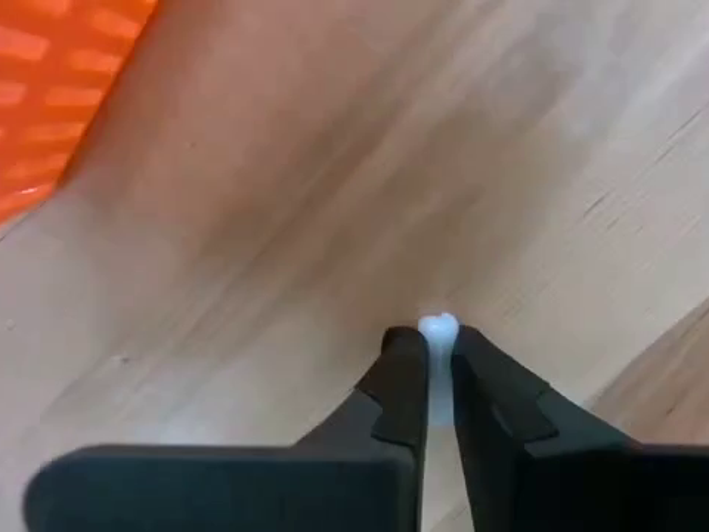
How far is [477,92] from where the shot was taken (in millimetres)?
89

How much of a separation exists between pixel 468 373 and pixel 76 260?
8.3 centimetres

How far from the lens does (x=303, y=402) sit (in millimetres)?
109

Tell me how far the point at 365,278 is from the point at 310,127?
32 millimetres

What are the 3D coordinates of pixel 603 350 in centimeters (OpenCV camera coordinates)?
(5.5, 1.9, 10.1)

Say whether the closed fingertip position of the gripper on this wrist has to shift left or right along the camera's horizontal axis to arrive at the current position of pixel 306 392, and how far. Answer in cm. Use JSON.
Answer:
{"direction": "left", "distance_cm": 3.1}

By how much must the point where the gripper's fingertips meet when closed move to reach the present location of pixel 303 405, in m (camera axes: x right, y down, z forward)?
(-0.031, 0.012, 0.002)

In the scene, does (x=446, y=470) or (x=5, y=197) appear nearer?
(x=5, y=197)

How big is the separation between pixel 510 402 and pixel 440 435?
4.7 centimetres

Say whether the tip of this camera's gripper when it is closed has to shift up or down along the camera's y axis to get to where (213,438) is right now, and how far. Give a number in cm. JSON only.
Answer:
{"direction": "down", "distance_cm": 2.0}

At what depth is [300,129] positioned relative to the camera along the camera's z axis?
0.094 meters

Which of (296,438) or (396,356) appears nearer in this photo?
(396,356)

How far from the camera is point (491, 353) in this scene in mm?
87

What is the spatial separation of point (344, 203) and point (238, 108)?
0.088 ft

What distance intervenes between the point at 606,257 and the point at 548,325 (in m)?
0.019

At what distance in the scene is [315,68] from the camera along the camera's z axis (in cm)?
9.0

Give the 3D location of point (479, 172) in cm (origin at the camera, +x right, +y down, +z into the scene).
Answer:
(2.5, -1.9, 9.3)

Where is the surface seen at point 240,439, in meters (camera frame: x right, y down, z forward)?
(-0.026, 0.040, 0.113)

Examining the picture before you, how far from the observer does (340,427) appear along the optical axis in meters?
0.062

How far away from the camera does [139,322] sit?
0.350ft

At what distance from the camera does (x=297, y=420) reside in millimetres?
111

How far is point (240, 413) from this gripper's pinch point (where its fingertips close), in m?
0.048

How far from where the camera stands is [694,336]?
0.099 m

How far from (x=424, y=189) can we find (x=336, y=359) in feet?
0.137
